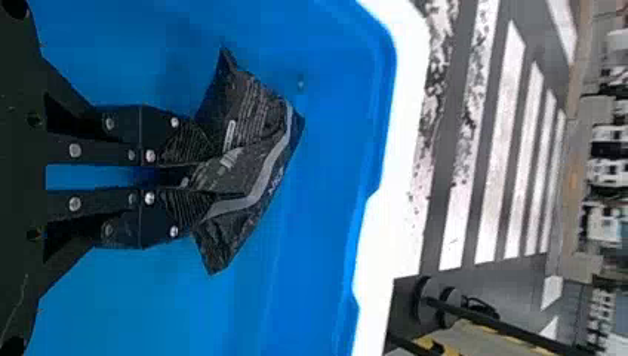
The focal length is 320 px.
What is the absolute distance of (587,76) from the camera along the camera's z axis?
212.87 inches

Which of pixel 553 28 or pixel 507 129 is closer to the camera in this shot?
pixel 507 129

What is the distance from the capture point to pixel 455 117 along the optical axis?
226.6 centimetres

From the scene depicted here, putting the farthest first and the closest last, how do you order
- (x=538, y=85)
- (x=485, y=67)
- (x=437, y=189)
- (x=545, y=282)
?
(x=545, y=282)
(x=538, y=85)
(x=485, y=67)
(x=437, y=189)

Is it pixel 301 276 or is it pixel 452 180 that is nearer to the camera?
pixel 301 276

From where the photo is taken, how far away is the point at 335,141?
251 millimetres

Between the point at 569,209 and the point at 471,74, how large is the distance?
16.109 feet

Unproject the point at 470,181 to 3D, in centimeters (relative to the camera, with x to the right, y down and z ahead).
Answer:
(125.6, 3.9, 257.2)

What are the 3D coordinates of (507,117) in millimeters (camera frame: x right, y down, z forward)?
(1872, -572, 3088)

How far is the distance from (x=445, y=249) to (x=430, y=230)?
0.334 metres

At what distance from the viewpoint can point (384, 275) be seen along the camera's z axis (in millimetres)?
397

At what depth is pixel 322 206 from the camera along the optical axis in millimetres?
250

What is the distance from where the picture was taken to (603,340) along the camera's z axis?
27.717 feet

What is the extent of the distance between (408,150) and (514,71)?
11.266 feet

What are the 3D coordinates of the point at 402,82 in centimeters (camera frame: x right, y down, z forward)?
(10.4, -11.2, 38.0)

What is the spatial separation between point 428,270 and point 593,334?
9982 millimetres

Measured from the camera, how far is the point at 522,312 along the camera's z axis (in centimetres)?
431.6

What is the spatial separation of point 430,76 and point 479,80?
0.803m

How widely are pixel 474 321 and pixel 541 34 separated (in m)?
3.498

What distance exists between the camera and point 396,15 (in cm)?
36.0

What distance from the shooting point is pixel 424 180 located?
6.667ft

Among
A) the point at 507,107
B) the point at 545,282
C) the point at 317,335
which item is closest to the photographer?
the point at 317,335

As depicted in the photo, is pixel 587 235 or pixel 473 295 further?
pixel 587 235
